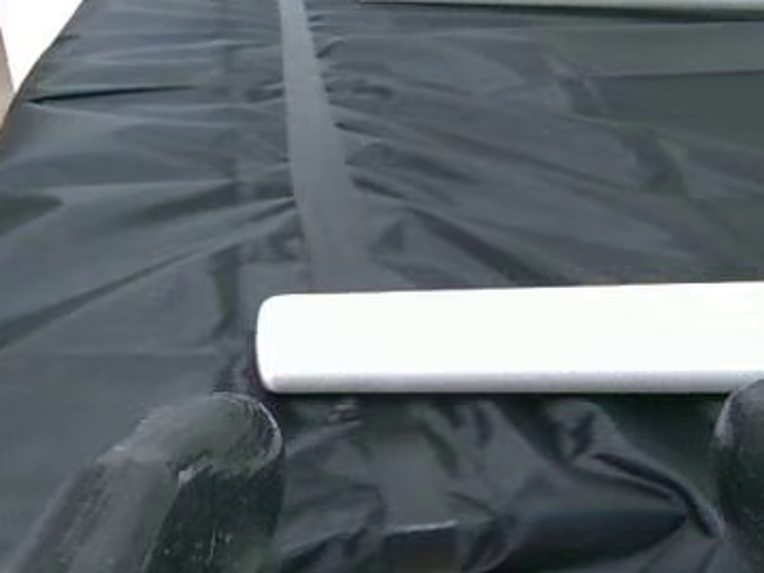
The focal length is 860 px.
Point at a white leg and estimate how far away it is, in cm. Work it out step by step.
Pixel: (673, 337)
Edges: (676, 284), (676, 393)
Apparent span = 393 - 284 = 109 px
True span ~ 2.8 cm
Depth = focal length * true span / apparent span = 860 * 2.8 / 109 = 22.1 cm
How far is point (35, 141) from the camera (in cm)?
33.1
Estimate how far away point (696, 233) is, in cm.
29.1
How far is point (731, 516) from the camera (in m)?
0.099
